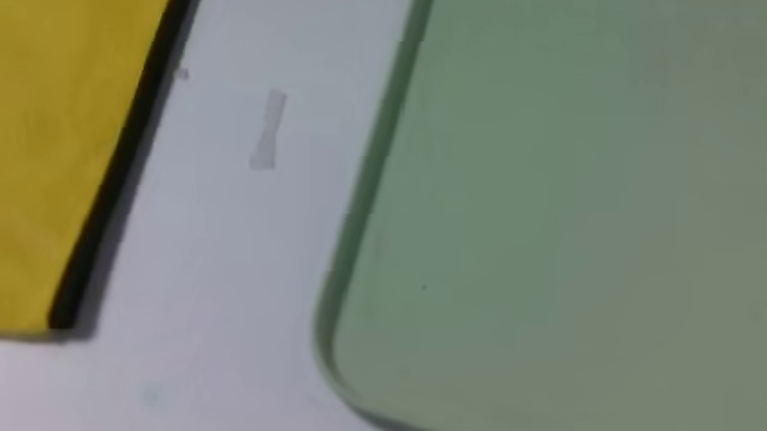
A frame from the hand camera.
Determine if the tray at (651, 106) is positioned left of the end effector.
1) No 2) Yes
1)
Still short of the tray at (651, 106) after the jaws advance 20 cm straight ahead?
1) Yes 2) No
1)
